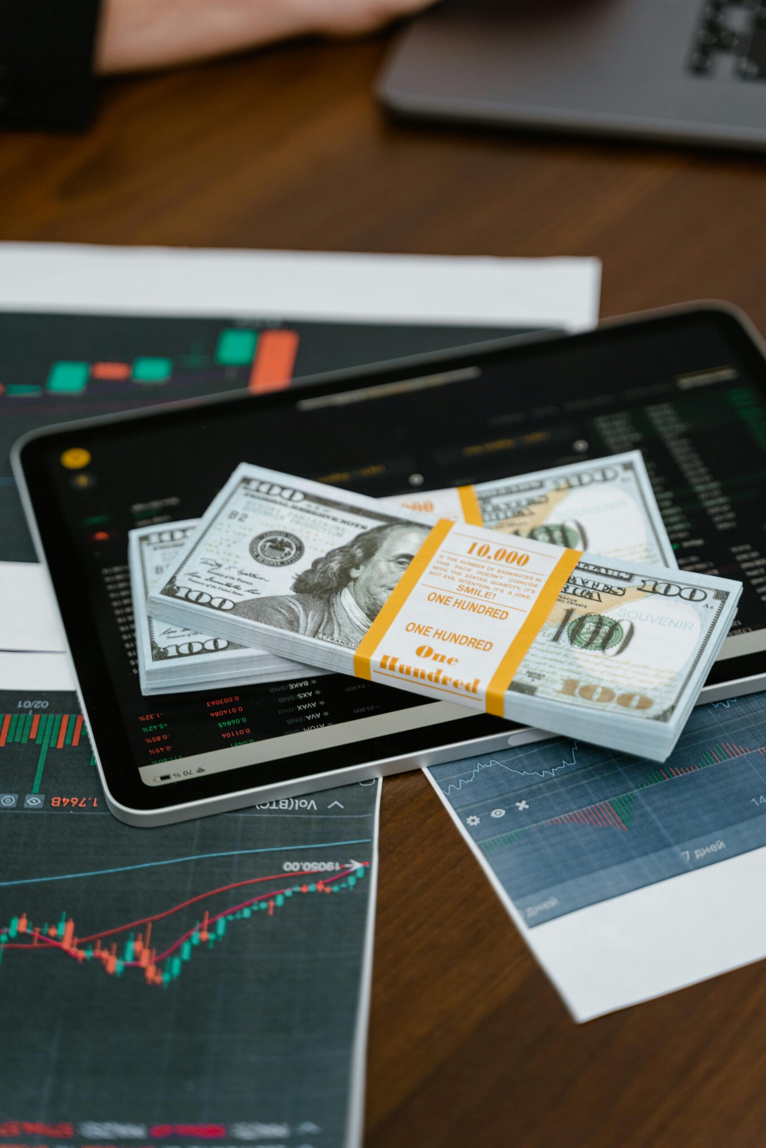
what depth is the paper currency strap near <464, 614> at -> roughly 384 millimeters
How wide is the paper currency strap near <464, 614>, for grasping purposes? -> roughly 44 millimeters
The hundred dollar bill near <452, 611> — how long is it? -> roughly 150 millimeters
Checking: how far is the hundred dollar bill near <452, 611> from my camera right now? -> roughly 385 millimeters
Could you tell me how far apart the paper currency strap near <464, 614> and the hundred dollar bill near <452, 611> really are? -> roughly 4 millimeters
